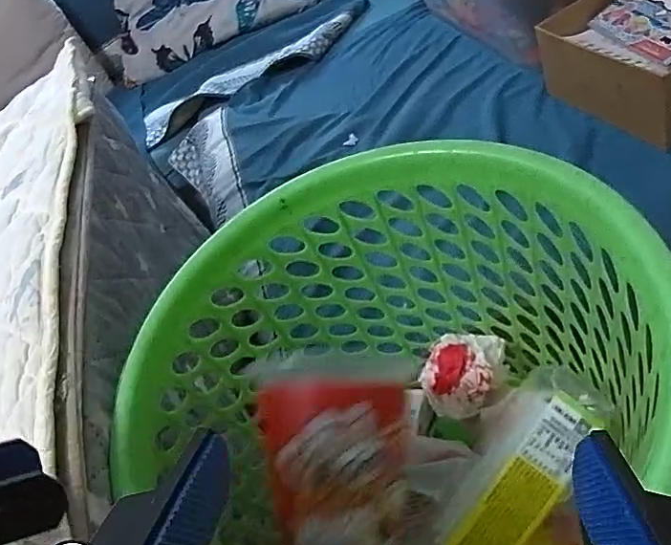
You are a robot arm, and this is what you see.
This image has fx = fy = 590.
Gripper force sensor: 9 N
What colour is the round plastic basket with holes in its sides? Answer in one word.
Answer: Green
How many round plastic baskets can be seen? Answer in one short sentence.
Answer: There is one round plastic basket.
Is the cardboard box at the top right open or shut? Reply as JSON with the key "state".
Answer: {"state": "open"}
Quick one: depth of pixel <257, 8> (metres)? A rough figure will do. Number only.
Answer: 1.34
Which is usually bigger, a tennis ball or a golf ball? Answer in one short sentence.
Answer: A tennis ball is bigger than a golf ball.
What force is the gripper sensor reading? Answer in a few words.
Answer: 9 newtons
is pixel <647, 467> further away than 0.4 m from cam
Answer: no
